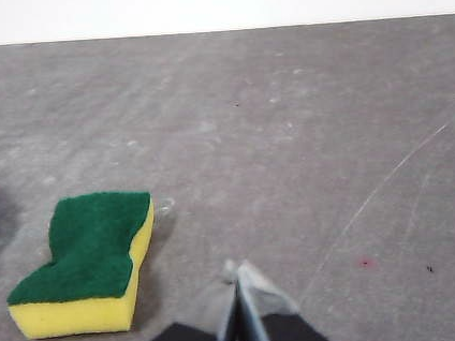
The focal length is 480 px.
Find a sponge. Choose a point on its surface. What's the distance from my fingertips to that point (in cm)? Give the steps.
Where the fingertips would meet: at (237, 277), depth: about 13.4 cm
Sponge: at (81, 293), depth: about 27.0 cm
Forward = object depth - fingertip depth = 27.0 - 13.4 = 13.6 cm
Right of the fingertips: about -8.7 cm
Down from the fingertips: about 3.5 cm
Total distance = sqrt(forward^2 + right^2 + down^2) = sqrt(13.6^2 + (-8.7)^2 + 3.5^2) = 16.5 cm
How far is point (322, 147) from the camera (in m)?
0.429
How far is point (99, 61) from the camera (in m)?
0.722
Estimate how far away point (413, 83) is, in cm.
51.9
